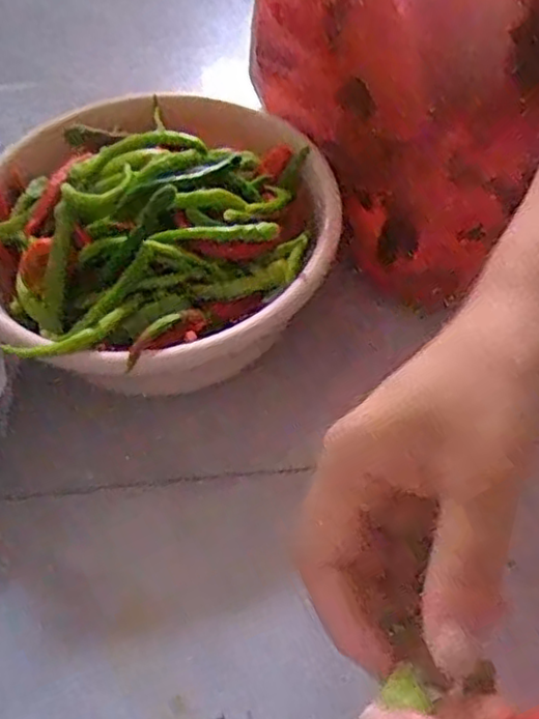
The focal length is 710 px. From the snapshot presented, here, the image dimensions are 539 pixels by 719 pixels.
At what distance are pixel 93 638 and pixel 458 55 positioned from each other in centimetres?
46.4

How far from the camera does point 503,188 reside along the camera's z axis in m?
0.538

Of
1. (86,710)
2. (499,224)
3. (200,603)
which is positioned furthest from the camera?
(499,224)

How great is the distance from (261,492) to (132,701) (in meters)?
0.172

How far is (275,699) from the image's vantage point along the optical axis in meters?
0.455

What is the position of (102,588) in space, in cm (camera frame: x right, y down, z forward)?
(-11.8, 16.2, 49.6)

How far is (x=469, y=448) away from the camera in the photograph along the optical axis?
0.687 feet

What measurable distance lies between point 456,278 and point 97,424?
30.5 centimetres

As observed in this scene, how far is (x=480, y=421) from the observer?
0.693 ft

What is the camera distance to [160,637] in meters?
0.481

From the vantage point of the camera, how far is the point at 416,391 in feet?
0.736

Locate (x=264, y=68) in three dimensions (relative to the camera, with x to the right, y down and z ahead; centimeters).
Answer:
(-0.4, -25.7, 63.3)

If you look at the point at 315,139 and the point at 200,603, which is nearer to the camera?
the point at 200,603

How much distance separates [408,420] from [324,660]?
310mm

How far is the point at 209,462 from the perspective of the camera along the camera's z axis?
21.77 inches

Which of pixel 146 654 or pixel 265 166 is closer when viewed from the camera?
pixel 146 654

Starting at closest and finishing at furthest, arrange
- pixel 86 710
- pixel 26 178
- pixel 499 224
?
1. pixel 86 710
2. pixel 499 224
3. pixel 26 178

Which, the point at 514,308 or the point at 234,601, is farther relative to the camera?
the point at 234,601

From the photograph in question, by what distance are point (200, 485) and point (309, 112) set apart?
0.312m

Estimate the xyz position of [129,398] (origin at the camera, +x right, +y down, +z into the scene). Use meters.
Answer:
(-0.108, 0.030, 0.545)

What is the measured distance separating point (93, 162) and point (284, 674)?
39.8 centimetres

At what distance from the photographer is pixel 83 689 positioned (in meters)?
0.456

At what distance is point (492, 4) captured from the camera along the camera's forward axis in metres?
0.459
